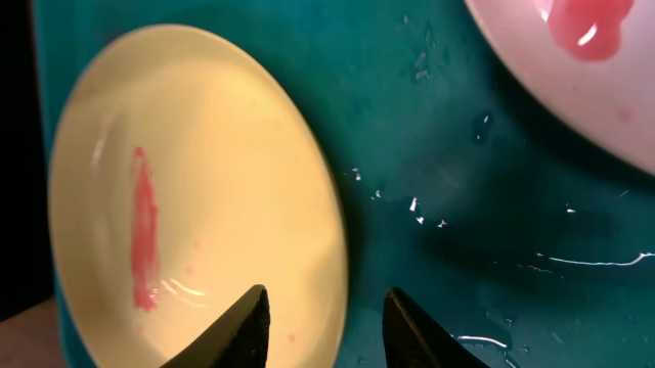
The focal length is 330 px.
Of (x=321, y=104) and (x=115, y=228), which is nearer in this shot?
(x=321, y=104)

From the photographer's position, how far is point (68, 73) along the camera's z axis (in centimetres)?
20.1

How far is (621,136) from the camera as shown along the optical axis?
8.1 centimetres

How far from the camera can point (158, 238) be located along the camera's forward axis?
180 millimetres

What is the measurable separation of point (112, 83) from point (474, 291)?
0.200 metres

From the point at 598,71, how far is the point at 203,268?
0.171 m

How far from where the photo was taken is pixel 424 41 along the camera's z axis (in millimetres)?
113

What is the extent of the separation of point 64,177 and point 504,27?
0.764 feet

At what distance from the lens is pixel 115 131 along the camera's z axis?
189 millimetres

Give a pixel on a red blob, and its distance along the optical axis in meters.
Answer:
(583, 24), 0.085 meters

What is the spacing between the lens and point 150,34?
0.155 m

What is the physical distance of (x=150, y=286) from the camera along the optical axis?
7.38 inches

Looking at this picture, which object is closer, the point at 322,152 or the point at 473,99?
the point at 473,99

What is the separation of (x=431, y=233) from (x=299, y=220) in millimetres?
53

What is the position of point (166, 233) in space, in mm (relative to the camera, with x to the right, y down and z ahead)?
(-85, 27, 177)

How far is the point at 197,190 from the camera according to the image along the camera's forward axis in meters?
0.164

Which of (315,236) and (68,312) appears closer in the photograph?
(315,236)

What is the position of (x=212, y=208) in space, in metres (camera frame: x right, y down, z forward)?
(-0.054, 0.012, 0.160)
